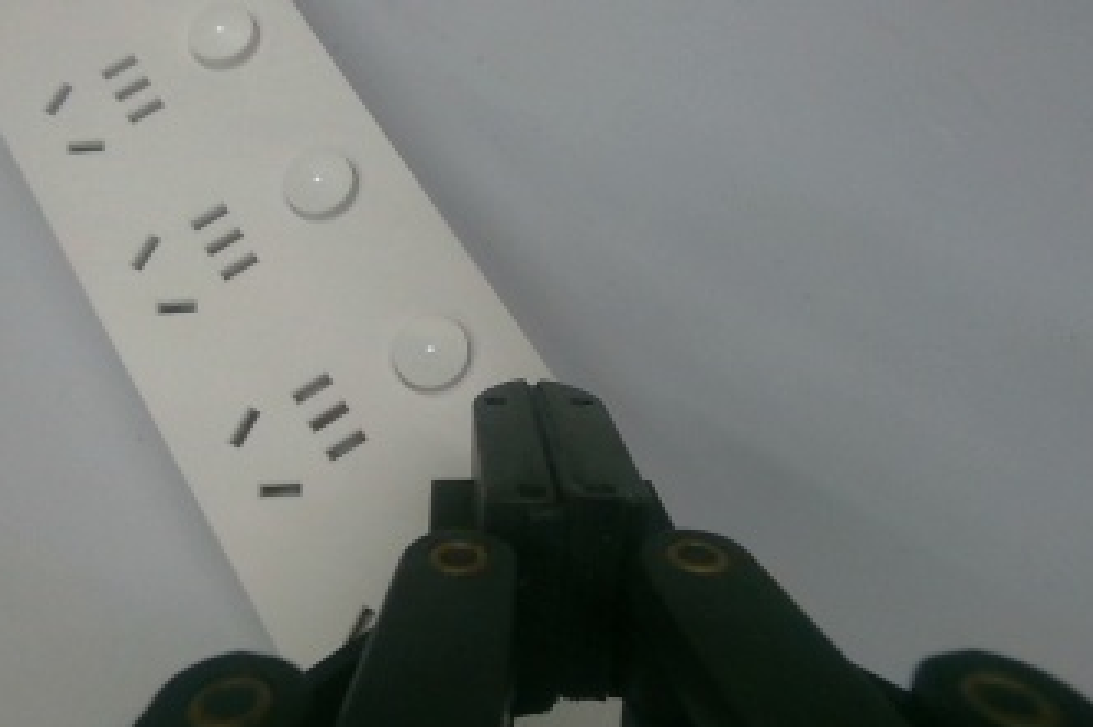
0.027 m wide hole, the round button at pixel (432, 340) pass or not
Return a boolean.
true

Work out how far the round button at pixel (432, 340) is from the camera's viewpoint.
Looks like 13.0 cm.

